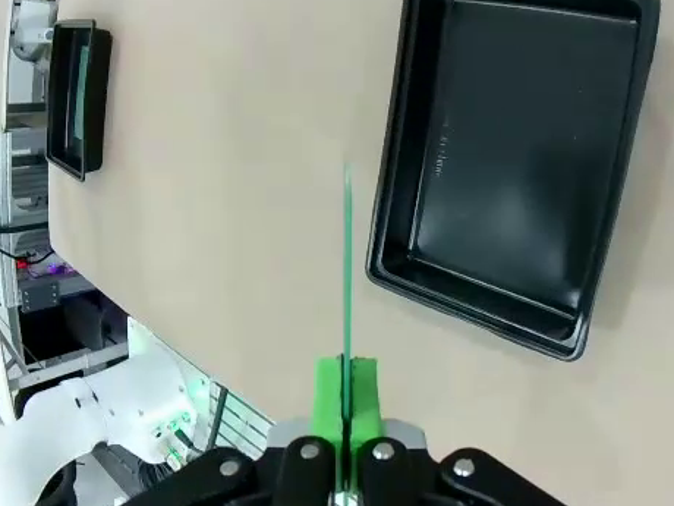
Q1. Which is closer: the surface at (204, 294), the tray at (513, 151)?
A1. The tray at (513, 151).

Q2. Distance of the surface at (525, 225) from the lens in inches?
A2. 11.1 in.

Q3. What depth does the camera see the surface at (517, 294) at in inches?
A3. 11.4 in.

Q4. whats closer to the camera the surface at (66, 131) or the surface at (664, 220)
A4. The surface at (664, 220).

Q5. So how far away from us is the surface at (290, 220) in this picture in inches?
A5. 15.6 in.

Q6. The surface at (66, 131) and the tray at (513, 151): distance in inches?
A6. 23.3 in.

